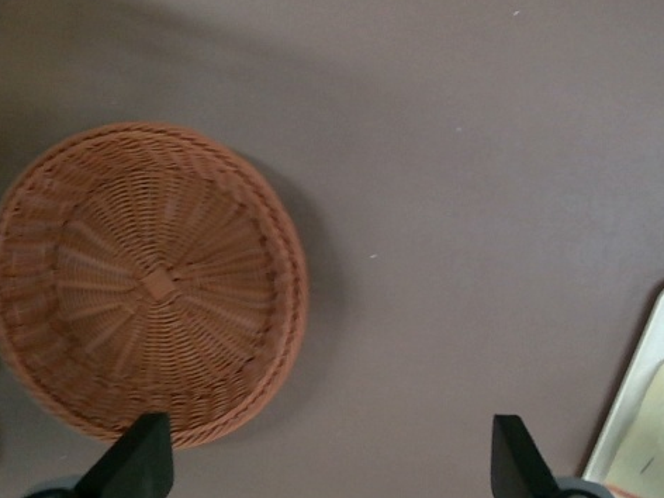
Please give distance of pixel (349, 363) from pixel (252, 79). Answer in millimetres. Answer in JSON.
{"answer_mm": 284}
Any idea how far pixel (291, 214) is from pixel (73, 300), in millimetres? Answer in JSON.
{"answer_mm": 227}
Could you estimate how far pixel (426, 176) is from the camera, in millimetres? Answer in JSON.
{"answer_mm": 500}
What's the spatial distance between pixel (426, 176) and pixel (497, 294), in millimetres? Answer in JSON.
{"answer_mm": 129}
